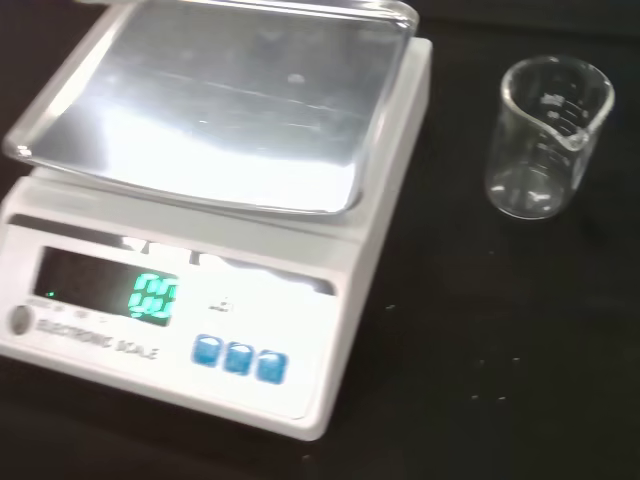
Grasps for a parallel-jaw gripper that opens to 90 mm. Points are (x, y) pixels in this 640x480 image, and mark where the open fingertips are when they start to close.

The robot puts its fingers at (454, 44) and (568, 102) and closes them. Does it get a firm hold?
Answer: No

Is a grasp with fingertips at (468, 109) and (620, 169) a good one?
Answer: Yes

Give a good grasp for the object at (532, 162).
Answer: [[474, 116], [617, 149]]

